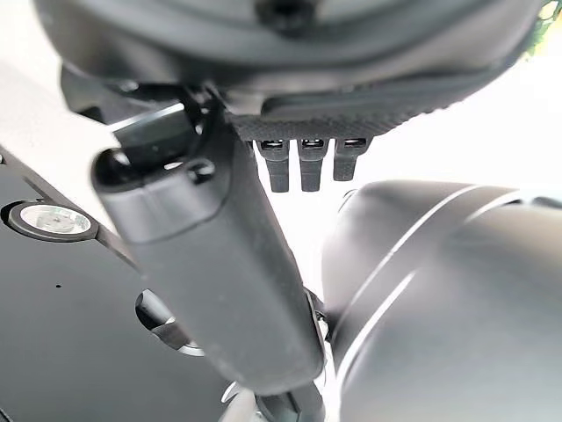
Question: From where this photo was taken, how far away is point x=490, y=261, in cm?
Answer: Point x=490, y=261 sits about 8.4 centimetres away.

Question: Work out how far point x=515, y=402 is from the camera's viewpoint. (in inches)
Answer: It's 2.4 inches away.

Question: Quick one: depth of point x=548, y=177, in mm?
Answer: Somewhere near 467 millimetres.

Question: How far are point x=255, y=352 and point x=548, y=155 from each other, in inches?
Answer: It comes to 25.0 inches.

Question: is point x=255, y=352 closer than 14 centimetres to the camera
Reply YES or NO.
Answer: YES

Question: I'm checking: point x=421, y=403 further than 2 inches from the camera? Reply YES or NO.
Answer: YES

